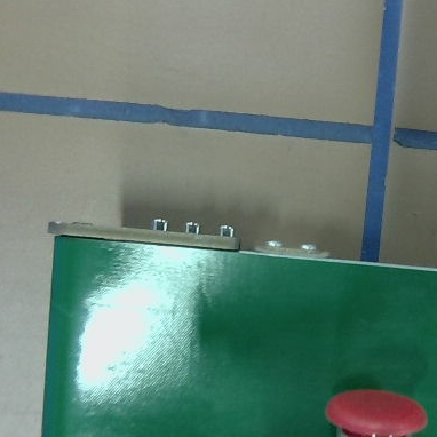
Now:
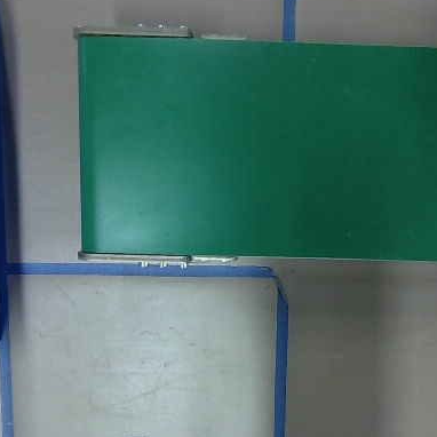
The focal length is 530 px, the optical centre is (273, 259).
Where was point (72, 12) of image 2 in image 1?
[58, 164]
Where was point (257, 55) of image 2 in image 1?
[344, 282]
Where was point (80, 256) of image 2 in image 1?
out of view
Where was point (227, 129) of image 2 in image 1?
[285, 396]
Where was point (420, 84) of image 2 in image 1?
out of view
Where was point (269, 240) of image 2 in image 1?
out of view
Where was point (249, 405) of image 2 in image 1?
out of view
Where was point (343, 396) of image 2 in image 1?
out of view
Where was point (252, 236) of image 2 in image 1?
out of view
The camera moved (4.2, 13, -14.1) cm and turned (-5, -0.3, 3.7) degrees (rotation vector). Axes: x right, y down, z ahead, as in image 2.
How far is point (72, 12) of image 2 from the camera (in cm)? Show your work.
Same point in image 1: (58, 164)
Lens distortion: small
With the camera's turn undone = (58, 164) rotated by (5, 0.3, -3.7) degrees = (50, 130)
Parallax in y = 130 - 12 = 118 px
Pixels from centre = 130 - 259 = -129 px
Depth = (focal length × move down - pixels from centre × move ahead) / parallax = (530 × 13 - (-129) × (-14.1)) / 118 = (6890 - 1818.9) / 118 = 5071.1 / 118 = 43.0 cm
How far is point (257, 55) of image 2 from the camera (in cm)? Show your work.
Same point in image 1: (344, 282)
Lens distortion: small
With the camera's turn undone = (344, 282) rotated by (5, 0.3, -3.7) degrees = (347, 231)
Parallax in y = 231 - 55 = 176 px
Pixels from centre = 231 - 259 = -28 px
Depth = (focal length × move down - pixels from centre × move ahead) / parallax = (530 × 13 - (-28) × (-14.1)) / 176 = (6890 - 394.8) / 176 = 6495.2 / 176 = 36.9 cm
